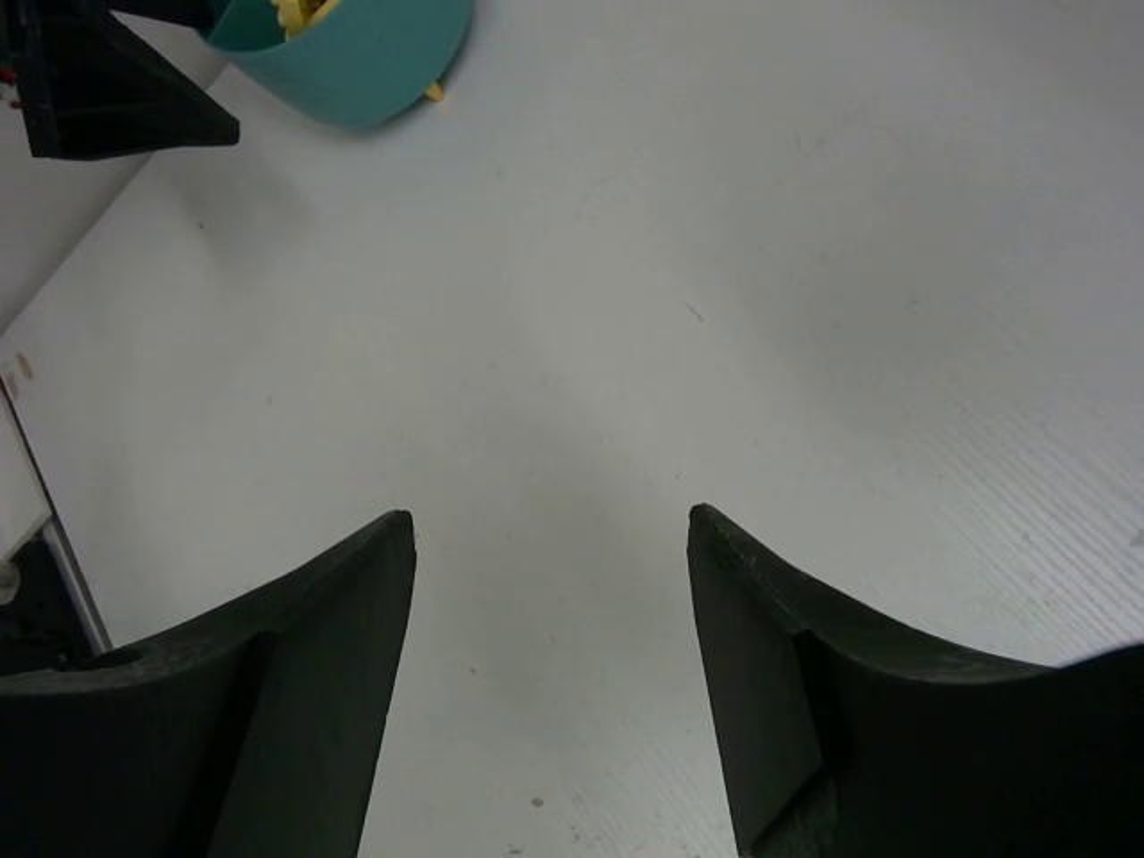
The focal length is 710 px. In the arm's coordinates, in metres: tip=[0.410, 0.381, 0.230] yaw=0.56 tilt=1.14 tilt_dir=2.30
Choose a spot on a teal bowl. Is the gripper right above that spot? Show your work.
Teal bowl: pixel (370, 58)
Where the gripper would land: (712, 566)
Offset right in the picture ~ -0.151 m
Offset up in the picture ~ 0.264 m
Picture right, in the arm's axes = (cos(yaw), sin(yaw)) = (cos(0.56), sin(0.56)) = (0.847, 0.531)
Picture up, in the arm's axes = (-sin(yaw), cos(yaw)) = (-0.531, 0.847)
Move = offset right * picture right + offset up * picture up = -0.151 * (0.847, 0.531) + 0.264 * (-0.531, 0.847) = (-0.268, 0.143) m
Target = tip + move = (0.410, 0.381) + (-0.268, 0.143) = (0.142, 0.524) m
Length of the move = sqrt((-0.268)**2 + 0.143**2) = 0.304 m
Lined up (within 0.02 m)? 0.304 >= 0.02, so no
